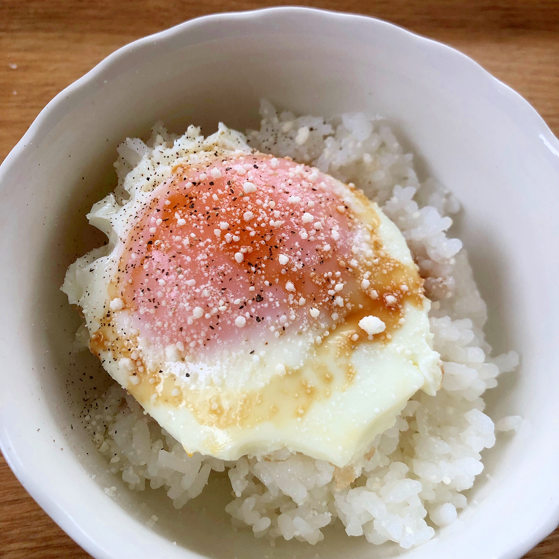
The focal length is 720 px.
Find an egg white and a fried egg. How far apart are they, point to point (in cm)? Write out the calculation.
Egg white: pixel (257, 367), depth ≈ 16.4 cm
Fried egg: pixel (255, 303), depth ≈ 16.7 cm
Offset in the image plane ≈ 1.5 cm
Depth offset = 16.7 - 16.4 = 0.3 cm
Distance = √(offset in the image plane² + depth offset²) = √(1.5² + 0.3²) = 1.5 cm
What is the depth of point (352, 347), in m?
0.17
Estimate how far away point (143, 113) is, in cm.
19.1
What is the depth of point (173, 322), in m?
0.17
